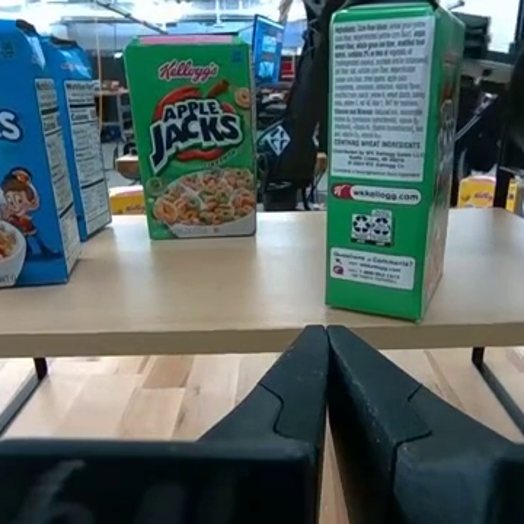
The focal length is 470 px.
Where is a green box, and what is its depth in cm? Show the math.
Position in the image: (188, 72)
Opposite edges: (186, 37), (198, 236)
Span in the image = √((198 - 186)² + (236 - 37)²) = 199 px
True span ≈ 12.1 cm
Distance = focal length × true span / span in the image = 470 × 12.1 / 199 = 28.6 cm
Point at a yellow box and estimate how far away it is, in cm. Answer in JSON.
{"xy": [476, 187], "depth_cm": 63.5}
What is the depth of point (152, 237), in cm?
31.4
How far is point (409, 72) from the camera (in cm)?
15.7
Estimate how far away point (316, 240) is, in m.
0.309
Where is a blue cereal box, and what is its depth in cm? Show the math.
Position in the image: (69, 64)
Opposite edges: (63, 40), (101, 228)
Span in the image = √((101 - 63)² + (228 - 40)²) = 192 px
True span ≈ 11.9 cm
Distance = focal length × true span / span in the image = 470 × 11.9 / 192 = 29.1 cm
